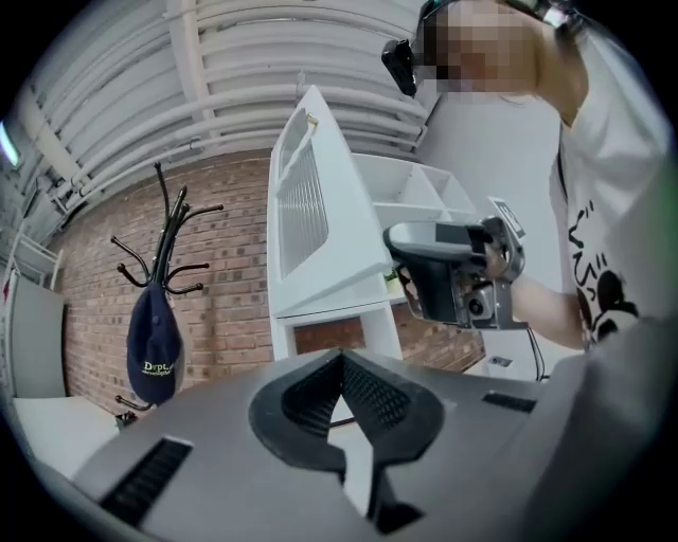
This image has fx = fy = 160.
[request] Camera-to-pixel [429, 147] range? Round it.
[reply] roughly 1.19 metres
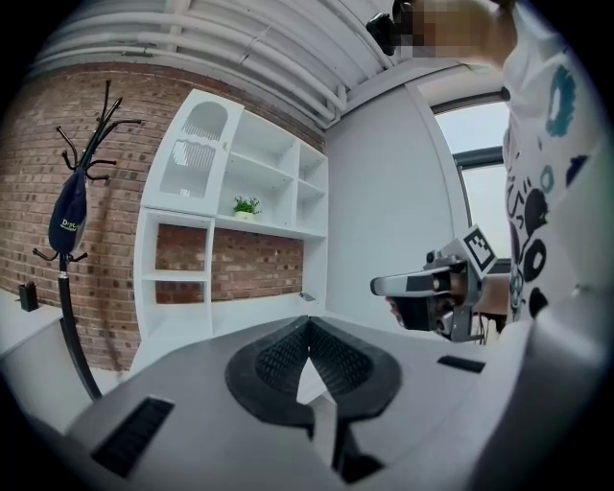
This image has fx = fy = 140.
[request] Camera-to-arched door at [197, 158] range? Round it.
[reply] roughly 0.47 metres
